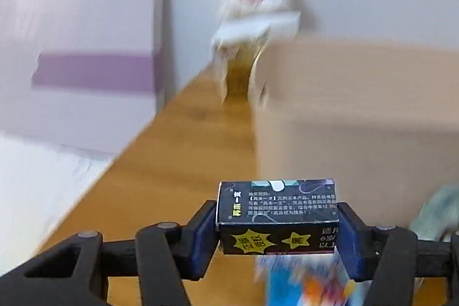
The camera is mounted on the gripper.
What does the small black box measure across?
0.030 m.
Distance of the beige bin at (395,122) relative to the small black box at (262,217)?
0.133 m.
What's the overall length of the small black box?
0.046 m.
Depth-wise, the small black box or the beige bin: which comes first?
The small black box.
